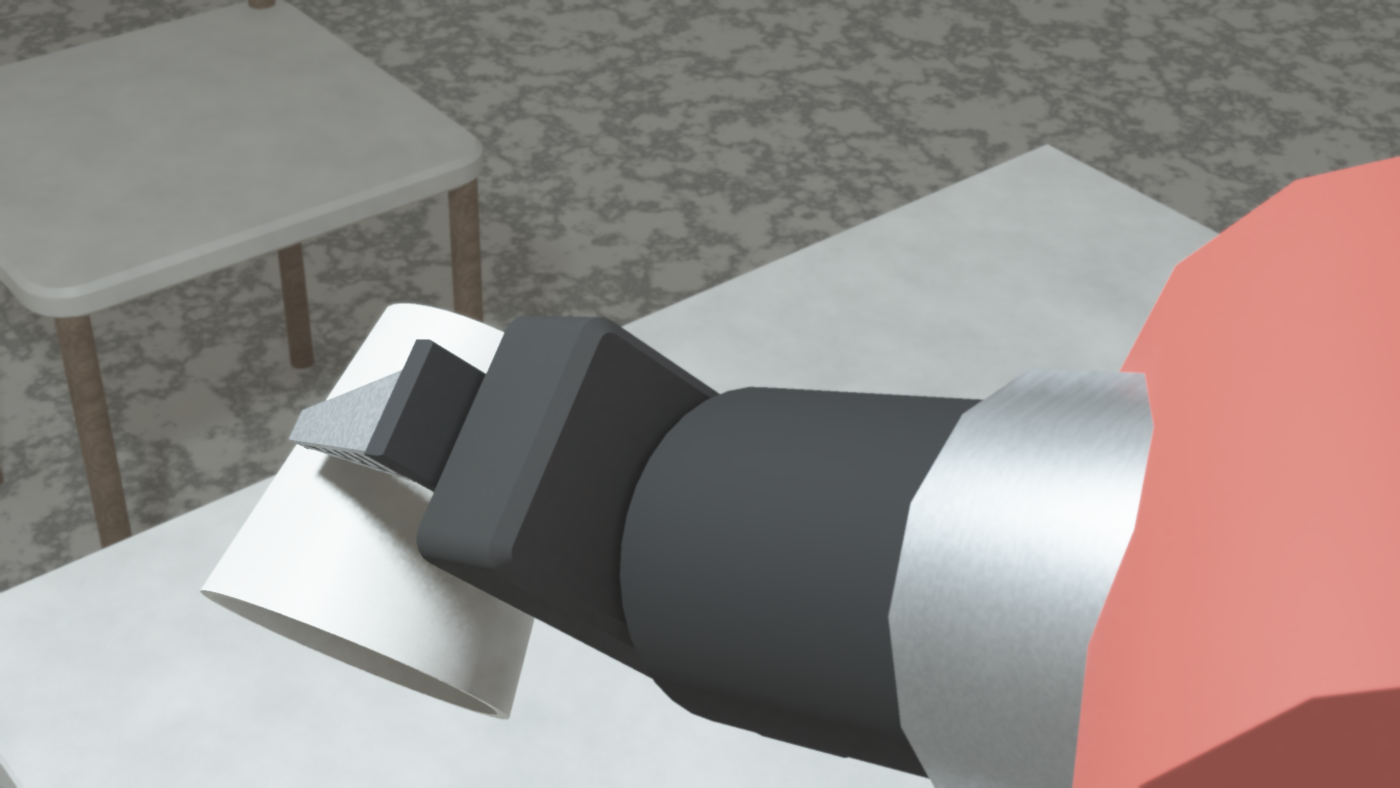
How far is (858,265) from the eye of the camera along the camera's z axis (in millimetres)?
1160

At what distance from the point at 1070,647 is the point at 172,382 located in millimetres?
2029

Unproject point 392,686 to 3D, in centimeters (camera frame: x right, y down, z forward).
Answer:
(-14.2, 13.5, 85.4)

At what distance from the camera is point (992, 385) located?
106.2 cm

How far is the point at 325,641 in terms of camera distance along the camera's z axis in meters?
0.46

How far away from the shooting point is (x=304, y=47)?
1.85 m

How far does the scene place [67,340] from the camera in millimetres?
1520

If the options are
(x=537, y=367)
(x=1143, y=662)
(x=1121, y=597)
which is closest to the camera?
(x=1143, y=662)

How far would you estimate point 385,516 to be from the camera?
405 mm

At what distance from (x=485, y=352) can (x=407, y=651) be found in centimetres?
7.1

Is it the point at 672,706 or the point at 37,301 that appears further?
the point at 37,301

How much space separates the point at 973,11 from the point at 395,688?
7.938 feet

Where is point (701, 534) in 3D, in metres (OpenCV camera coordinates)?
(0.000, 0.024, 0.317)

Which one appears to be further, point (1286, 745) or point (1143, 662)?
point (1143, 662)

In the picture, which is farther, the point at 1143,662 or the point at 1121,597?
the point at 1121,597

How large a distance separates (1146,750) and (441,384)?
0.18m

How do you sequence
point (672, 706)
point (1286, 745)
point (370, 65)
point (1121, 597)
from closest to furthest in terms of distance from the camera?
point (1286, 745) → point (1121, 597) → point (672, 706) → point (370, 65)

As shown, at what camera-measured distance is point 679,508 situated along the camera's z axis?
0.32 meters

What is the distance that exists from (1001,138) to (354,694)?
202.8cm

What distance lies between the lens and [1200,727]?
19.7 cm

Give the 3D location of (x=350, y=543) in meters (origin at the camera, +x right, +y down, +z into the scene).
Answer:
(-0.076, 0.032, 0.402)

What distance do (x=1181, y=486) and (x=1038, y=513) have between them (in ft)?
0.09

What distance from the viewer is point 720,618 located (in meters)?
0.31
